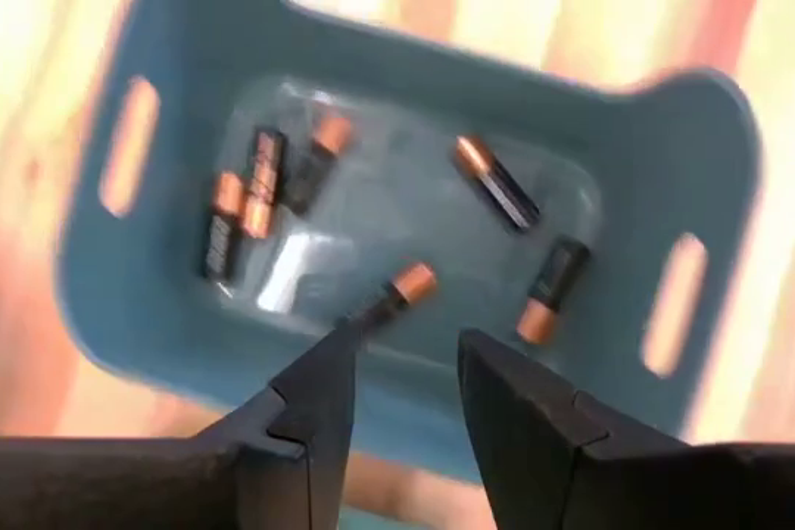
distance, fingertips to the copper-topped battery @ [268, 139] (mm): 138
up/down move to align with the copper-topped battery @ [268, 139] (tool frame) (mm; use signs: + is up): +38
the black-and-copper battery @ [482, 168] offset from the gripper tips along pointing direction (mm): 120
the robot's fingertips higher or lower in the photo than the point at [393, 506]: higher
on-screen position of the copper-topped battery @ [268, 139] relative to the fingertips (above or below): above
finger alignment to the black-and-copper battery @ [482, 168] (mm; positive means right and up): [+41, +25]
